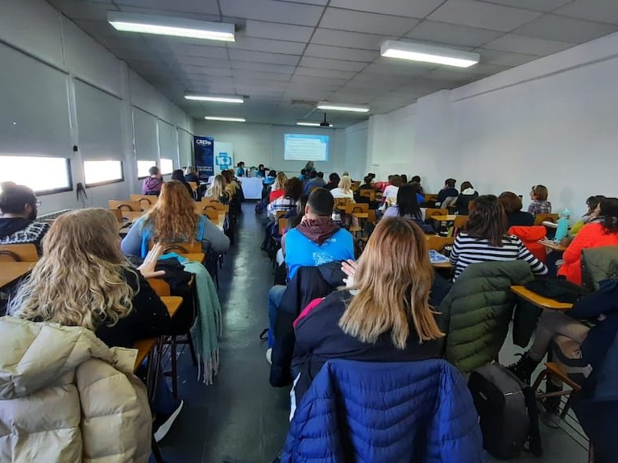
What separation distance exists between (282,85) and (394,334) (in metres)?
7.93

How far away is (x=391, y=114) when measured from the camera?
11464 millimetres

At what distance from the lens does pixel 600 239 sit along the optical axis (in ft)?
8.36

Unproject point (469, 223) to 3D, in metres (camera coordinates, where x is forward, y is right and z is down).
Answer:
(2.30, 1.05, -0.05)

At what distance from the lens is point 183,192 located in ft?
8.72

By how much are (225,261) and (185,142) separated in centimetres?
993

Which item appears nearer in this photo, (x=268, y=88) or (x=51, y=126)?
(x=51, y=126)

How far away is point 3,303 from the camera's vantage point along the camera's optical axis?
2678 mm

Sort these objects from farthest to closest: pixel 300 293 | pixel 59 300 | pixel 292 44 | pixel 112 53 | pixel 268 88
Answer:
pixel 268 88 > pixel 112 53 > pixel 292 44 > pixel 300 293 > pixel 59 300

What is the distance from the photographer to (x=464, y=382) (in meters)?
1.08

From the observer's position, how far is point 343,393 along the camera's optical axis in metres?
1.06

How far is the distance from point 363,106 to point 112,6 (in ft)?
24.3

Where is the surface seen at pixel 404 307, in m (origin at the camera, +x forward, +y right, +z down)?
(1.15, 0.31, 0.25)

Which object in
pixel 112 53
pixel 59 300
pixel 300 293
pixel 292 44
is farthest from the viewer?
pixel 112 53

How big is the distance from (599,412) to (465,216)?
3.53 metres

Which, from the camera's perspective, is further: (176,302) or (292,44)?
(292,44)

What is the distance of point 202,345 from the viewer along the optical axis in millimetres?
2335

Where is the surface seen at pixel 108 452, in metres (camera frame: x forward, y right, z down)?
(1.11, -0.60, 0.67)

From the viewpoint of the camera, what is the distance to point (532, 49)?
198 inches

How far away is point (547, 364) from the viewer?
1927 millimetres

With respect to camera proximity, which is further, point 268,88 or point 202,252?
point 268,88

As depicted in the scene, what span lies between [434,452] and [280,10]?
4.40 metres

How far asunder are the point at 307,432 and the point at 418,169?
898 centimetres
